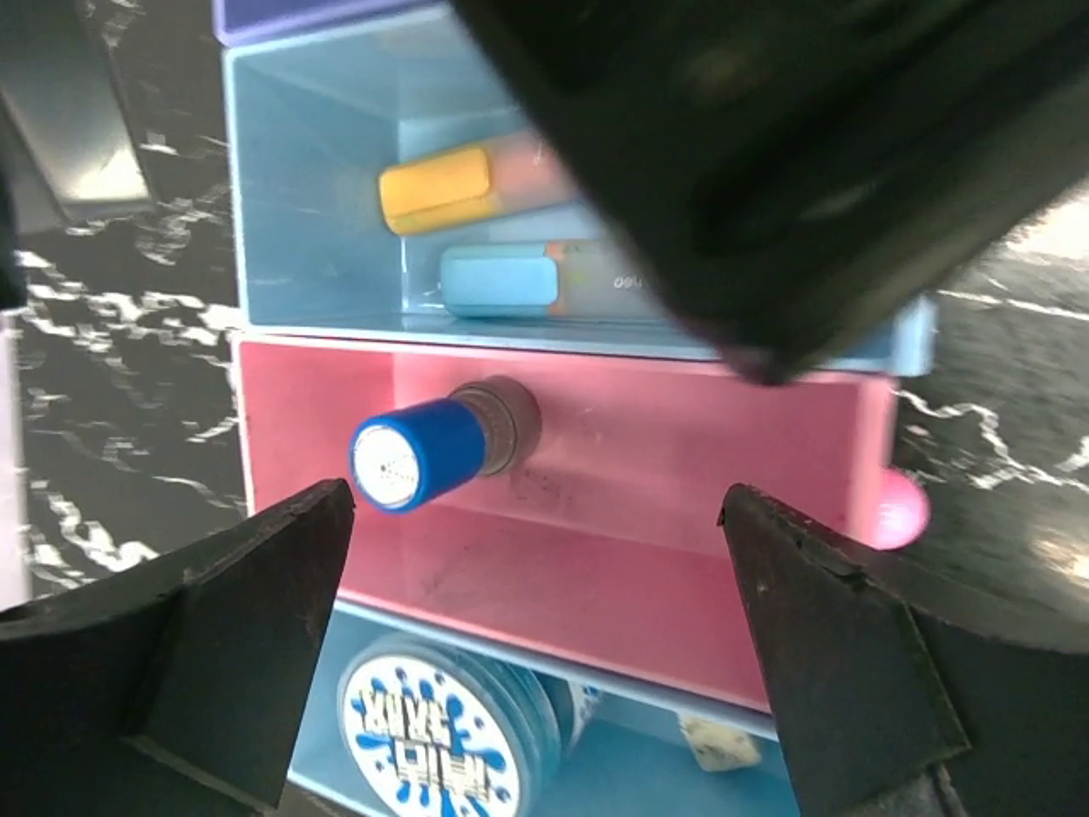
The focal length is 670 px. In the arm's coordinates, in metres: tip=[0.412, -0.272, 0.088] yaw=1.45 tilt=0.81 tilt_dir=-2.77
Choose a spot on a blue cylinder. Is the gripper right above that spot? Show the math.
Blue cylinder: pixel (410, 455)
Where the gripper would land: (626, 449)
Offset right in the image ≈ -0.034 m
Offset up in the image ≈ 0.007 m
Image right, in the arm's axes = (cos(yaw), sin(yaw)) = (cos(1.45), sin(1.45)) = (0.121, 0.993)
Image up, in the arm's axes = (-sin(yaw), cos(yaw)) = (-0.993, 0.121)
Move = offset right * image right + offset up * image up = -0.034 * (0.121, 0.993) + 0.007 * (-0.993, 0.121) = (-0.011, -0.033) m
New position = tip + move = (0.412, -0.272) + (-0.011, -0.033) = (0.401, -0.305) m
Distance to move = sqrt((-0.011)^2 + (-0.033)^2) = 0.035 m
Lined up (within 0.02 m)? 0.035 >= 0.02, so no
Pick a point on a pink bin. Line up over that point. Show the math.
Pink bin: pixel (584, 557)
Where the gripper would land: (626, 449)
Offset right in the image ≈ -0.005 m
Offset up in the image ≈ -0.030 m
Image right, in the arm's axes = (cos(yaw), sin(yaw)) = (cos(1.45), sin(1.45)) = (0.121, 0.993)
Image up, in the arm's axes = (-sin(yaw), cos(yaw)) = (-0.993, 0.121)
Move = offset right * image right + offset up * image up = -0.005 * (0.121, 0.993) + (-0.030) * (-0.993, 0.121) = (0.029, -0.009) m
New position = tip + move = (0.412, -0.272) + (0.029, -0.009) = (0.441, -0.281) m
Distance to move = sqrt(0.029^2 + (-0.009)^2) = 0.030 m
Lined up before moving (within 0.02 m)? 0.030 >= 0.02, so no
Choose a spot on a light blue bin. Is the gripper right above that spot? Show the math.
Light blue bin: pixel (334, 106)
Where the gripper would land: (626, 449)
Offset right in the image ≈ -0.090 m
Offset up in the image ≈ 0.102 m
Image right, in the arm's axes = (cos(yaw), sin(yaw)) = (cos(1.45), sin(1.45)) = (0.121, 0.993)
Image up, in the arm's axes = (-sin(yaw), cos(yaw)) = (-0.993, 0.121)
Move = offset right * image right + offset up * image up = -0.090 * (0.121, 0.993) + 0.102 * (-0.993, 0.121) = (-0.112, -0.077) m
New position = tip + move = (0.412, -0.272) + (-0.112, -0.077) = (0.300, -0.349) m
Distance to move = sqrt((-0.112)^2 + (-0.077)^2) = 0.136 m
Lined up (within 0.02 m)? 0.136 >= 0.02, so no
